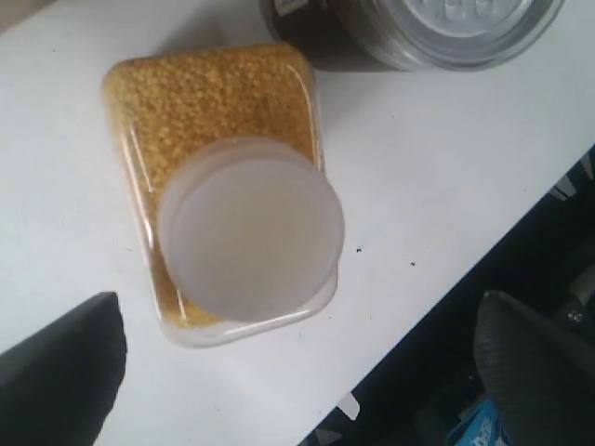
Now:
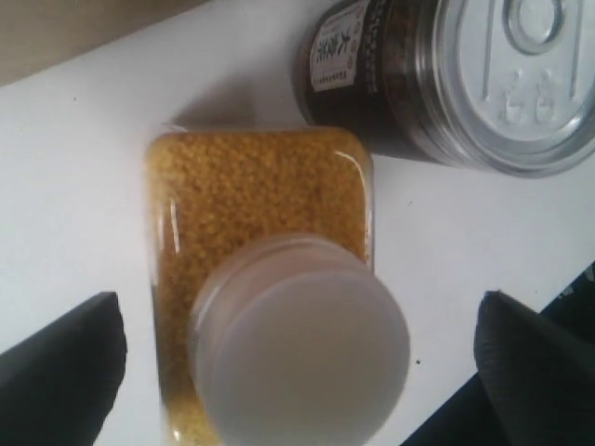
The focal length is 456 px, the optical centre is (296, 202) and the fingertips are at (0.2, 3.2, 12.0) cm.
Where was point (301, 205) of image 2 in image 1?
[250, 114]
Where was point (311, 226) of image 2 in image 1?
[261, 132]
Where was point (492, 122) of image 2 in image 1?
[433, 23]
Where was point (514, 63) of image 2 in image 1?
out of view
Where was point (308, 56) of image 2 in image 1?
out of view
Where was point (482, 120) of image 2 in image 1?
[422, 22]
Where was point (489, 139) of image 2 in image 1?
[432, 40]
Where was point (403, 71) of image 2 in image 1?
out of view
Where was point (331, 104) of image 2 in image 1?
[292, 25]
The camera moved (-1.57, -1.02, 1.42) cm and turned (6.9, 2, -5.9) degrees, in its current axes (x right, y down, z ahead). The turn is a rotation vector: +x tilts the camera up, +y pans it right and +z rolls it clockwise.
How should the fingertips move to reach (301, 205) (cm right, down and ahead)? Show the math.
Same point in image 1: (250, 114)
Lens distortion: small
Corrected for the turn = (250, 114) rotated by (-6.9, -2, 5.9) degrees = (241, 165)
Parallax in x = 241 − 301 = -60 px
Pixels from centre = 241 − 296 = -55 px
Depth = (focal length × move right − pixels from centre × move ahead) / parallax = (456 × (-1.57) − (-55) × 1.42) / (-60) = (-715.92 − (-78.1)) / (-60) = -637.82 / (-60) = 10.6 cm
Right of the camera = (x − centre x) × depth / focal length = (301 − 296) × 10.6 / 456 = 0.1 cm
Down from the camera = (y − centre y) × depth / focal length = (205 − 202) × 10.6 / 456 = 0.1 cm
From the fingertips = (right, down, depth) − fingertips = (0.1, 0.1, 10.6) − (0.2, 3.2, 12.0) = (-0.1, -3.1, -1.4) cm
Between the fingers? no
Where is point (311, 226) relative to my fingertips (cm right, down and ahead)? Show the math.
Same point in image 1: (261, 132)
Lens distortion: small
Corrected for the turn = (261, 132) rotated by (-6.9, -2, 5.9) degrees = (250, 183)
Parallax in x = 250 − 311 = -61 px
Pixels from centre = 250 − 296 = -46 px
Depth = (focal length × move right − pixels from centre × move ahead) / parallax = (456 × (-1.57) − (-46) × 1.42) / (-61) = (-715.92 − (-65.32)) / (-61) = -650.6 / (-61) = 10.7 cm
Right of the camera = (x − centre x) × depth / focal length = (311 − 296) × 10.7 / 456 = 0.4 cm
Down from the camera = (y − centre y) × depth / focal length = (226 − 202) × 10.7 / 456 = 0.6 cm
From the fingertips = (right, down, depth) − fingertips = (0.4, 0.6, 10.7) − (0.2, 3.2, 12.0) = (0.2, -2.6, -1.3) cm
Between the fingers? no
